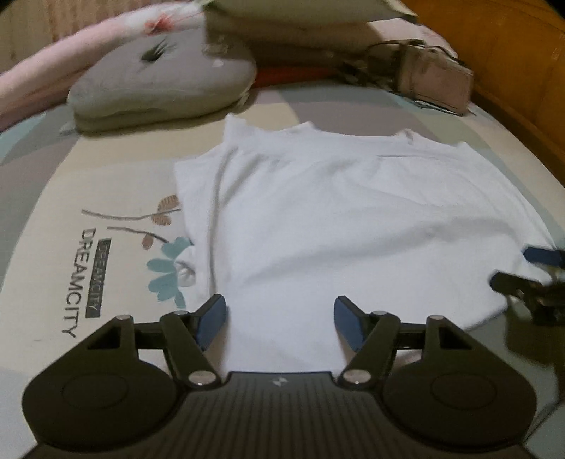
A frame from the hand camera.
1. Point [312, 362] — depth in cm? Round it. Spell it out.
Fifteen centimetres.
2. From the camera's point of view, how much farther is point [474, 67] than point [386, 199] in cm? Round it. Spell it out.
Thirty-eight centimetres.
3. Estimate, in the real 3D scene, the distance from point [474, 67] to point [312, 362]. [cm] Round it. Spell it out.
One hundred nine centimetres.
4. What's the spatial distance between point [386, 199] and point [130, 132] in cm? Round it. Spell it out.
Thirty-five centimetres.
